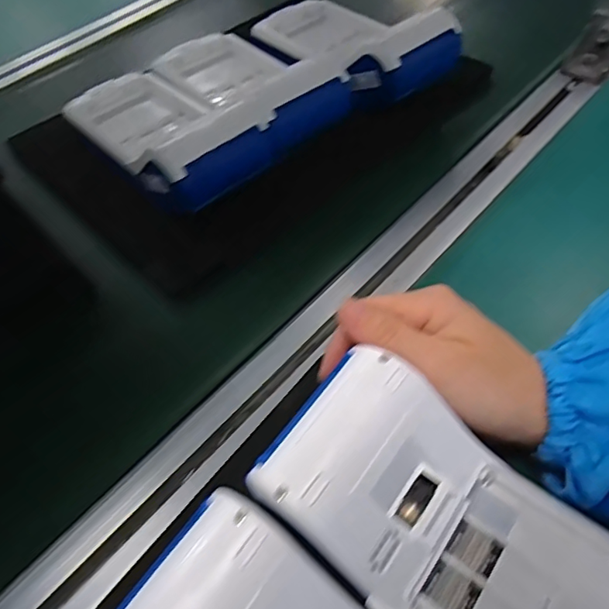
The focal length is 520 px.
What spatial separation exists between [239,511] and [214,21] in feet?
2.21

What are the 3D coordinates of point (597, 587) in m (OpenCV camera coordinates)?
(0.114, 0.110, 0.203)

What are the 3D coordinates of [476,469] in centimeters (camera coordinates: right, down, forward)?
(7.2, 6.9, 21.8)

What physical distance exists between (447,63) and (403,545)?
365 mm

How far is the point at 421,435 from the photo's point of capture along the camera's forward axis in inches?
8.24

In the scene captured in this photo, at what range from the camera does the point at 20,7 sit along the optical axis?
1874 millimetres

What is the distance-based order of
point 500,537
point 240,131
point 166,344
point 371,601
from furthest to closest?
point 166,344
point 240,131
point 500,537
point 371,601

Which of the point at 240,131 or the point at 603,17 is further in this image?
the point at 603,17

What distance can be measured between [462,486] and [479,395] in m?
0.04

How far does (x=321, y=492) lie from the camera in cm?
18.7

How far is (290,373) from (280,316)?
0.854 feet

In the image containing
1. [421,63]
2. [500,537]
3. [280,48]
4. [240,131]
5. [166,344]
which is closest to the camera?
[500,537]

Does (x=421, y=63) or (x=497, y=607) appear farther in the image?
(x=421, y=63)

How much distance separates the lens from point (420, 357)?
22.3 centimetres

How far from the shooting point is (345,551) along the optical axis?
0.19m

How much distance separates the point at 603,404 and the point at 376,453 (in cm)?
9.1

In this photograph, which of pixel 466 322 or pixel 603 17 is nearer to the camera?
pixel 466 322

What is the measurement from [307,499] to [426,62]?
1.142ft

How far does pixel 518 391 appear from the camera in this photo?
221 mm

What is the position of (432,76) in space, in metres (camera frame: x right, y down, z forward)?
(0.101, -0.179, 0.410)

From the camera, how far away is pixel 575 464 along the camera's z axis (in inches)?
8.64

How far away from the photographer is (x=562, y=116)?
18.55 inches

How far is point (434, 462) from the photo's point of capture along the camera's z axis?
21.3 centimetres
